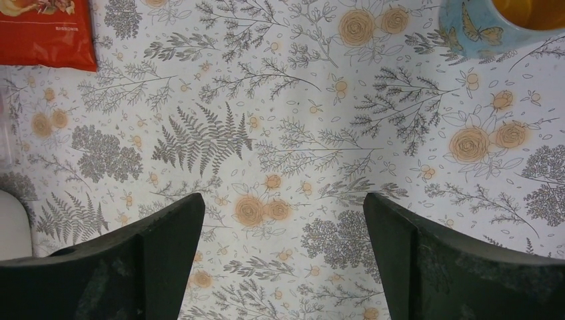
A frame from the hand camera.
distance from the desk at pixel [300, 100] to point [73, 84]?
It's about 0.345 meters.
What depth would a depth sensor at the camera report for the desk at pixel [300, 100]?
It's 0.353 meters away.
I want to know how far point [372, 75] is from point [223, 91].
approx 0.186 meters
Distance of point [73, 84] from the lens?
Close to 0.426 meters.
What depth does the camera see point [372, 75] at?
0.328 meters from the camera.
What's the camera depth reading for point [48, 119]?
The camera is 0.450 meters from point [48, 119].
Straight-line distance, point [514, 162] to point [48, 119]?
0.643 meters or so.
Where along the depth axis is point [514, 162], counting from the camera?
Looks like 0.311 meters.
